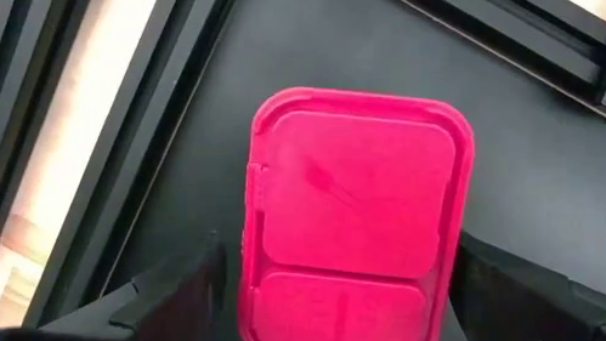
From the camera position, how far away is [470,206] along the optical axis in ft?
0.558

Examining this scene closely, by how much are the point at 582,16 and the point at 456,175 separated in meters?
0.102

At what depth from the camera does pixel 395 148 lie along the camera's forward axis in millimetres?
83

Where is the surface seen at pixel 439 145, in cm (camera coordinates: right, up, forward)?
(2.8, 0.5, 8.2)

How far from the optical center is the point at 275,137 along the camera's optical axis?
0.084 meters

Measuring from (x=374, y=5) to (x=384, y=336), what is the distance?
12.6cm

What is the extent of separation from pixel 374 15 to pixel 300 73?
37mm

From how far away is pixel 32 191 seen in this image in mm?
172

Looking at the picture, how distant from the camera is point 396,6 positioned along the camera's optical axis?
0.521 feet

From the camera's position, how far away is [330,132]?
8.3 centimetres

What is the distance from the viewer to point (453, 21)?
15.6 centimetres

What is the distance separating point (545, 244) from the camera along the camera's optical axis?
17.1cm

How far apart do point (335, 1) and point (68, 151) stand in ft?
0.428

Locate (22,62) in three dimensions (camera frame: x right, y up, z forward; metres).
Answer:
(-0.106, 0.041, 0.147)

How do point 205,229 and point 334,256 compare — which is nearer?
point 334,256

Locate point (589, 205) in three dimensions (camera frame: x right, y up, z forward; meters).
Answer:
(0.122, -0.015, 0.167)

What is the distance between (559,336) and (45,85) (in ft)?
0.612

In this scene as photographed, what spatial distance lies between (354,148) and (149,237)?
130mm

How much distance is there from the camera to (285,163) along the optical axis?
0.085 metres

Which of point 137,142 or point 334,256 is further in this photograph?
point 137,142

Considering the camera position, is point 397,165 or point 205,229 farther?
point 205,229
